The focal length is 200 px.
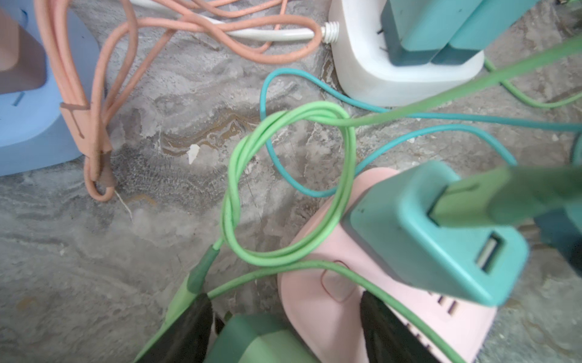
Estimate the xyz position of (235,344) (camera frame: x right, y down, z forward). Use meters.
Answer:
(-0.019, 0.056, 0.077)

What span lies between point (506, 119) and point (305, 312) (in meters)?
0.214

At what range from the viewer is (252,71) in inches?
6.00

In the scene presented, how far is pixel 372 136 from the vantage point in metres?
0.152

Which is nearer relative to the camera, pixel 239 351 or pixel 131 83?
pixel 239 351

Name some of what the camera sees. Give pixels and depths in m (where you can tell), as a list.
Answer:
- green cable [519,198]
- green adapter [252,339]: 0.077 m

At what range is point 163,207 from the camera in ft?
0.415

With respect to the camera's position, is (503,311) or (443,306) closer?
(443,306)

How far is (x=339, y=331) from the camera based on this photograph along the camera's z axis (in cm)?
9.0

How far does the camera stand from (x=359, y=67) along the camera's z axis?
13.0cm

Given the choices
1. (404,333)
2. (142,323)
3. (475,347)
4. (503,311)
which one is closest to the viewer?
(404,333)

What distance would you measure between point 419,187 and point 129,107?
17.2 cm

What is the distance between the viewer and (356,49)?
5.09 inches

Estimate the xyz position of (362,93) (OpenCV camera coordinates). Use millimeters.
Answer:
(54, -61, 144)

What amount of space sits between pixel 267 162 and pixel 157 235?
0.079 m

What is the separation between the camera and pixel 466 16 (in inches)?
3.94

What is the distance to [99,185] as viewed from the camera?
12.6cm

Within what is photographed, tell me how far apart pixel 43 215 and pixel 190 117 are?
0.099 metres
